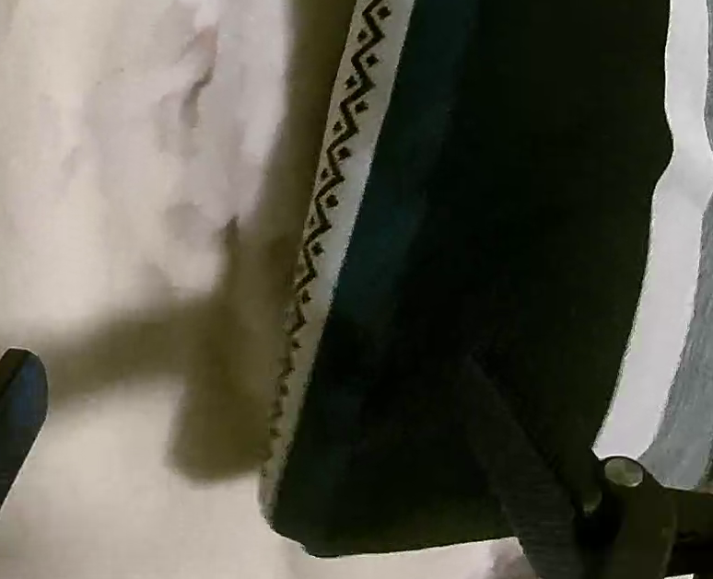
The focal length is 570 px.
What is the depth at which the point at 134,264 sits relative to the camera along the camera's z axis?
0.482ft

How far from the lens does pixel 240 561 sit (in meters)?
0.175

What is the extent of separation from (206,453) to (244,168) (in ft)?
0.284

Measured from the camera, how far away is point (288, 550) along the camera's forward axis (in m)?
0.184

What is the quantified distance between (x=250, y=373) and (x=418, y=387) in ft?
0.181

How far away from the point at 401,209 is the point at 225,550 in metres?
0.126

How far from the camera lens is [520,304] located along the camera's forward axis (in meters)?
0.141

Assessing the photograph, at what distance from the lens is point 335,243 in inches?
5.11

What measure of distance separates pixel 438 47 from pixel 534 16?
33mm

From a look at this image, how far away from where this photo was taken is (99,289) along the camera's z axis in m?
0.144

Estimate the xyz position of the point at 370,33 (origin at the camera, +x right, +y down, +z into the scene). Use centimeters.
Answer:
(0.5, -6.0, 12.5)

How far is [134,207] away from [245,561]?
123 mm

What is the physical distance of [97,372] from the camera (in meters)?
0.147

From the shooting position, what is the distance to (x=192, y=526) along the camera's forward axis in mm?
166

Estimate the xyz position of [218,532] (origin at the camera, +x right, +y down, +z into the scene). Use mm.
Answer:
(-41, 81, 171)

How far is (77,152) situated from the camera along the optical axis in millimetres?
135

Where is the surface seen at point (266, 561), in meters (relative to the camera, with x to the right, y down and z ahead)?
(-0.027, 0.095, 0.180)

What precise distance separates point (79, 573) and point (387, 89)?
0.169m
